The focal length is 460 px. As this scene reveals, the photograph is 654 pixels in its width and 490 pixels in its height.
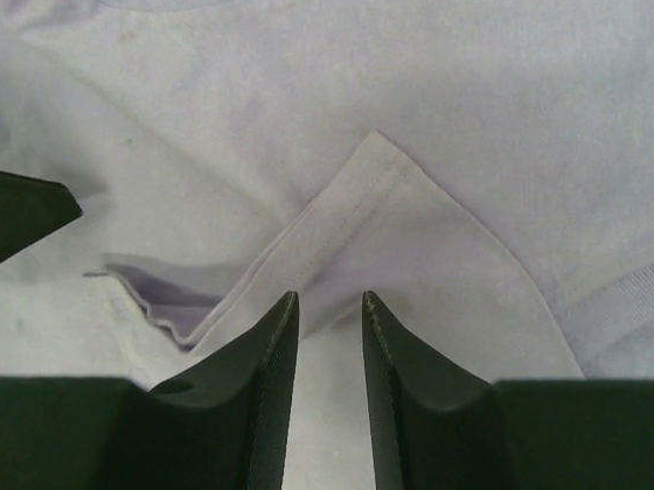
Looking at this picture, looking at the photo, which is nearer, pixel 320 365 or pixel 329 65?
pixel 329 65

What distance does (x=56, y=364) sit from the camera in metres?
0.25

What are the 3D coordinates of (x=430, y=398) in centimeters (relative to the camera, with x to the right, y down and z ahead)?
(1.5, 2.3, 6.7)

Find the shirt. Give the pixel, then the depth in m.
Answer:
[403, 215], 0.172 m

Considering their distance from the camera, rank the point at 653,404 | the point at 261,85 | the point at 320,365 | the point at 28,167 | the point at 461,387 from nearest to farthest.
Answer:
the point at 653,404 → the point at 461,387 → the point at 261,85 → the point at 320,365 → the point at 28,167

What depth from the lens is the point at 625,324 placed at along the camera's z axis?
0.507 ft

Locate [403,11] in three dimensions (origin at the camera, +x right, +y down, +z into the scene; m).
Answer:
(0.026, -0.080, 0.155)

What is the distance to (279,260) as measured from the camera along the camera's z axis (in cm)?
19.1

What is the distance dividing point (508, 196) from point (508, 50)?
0.05 metres

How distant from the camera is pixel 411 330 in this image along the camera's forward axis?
0.593ft

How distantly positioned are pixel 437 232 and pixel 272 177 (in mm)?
68

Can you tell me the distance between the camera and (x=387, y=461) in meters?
0.08

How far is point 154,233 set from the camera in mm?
211

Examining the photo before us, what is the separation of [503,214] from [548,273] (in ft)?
0.09

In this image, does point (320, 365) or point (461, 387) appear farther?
point (320, 365)

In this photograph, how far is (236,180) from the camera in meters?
0.19

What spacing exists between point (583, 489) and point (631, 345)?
0.16m

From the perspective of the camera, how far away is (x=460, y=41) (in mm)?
152
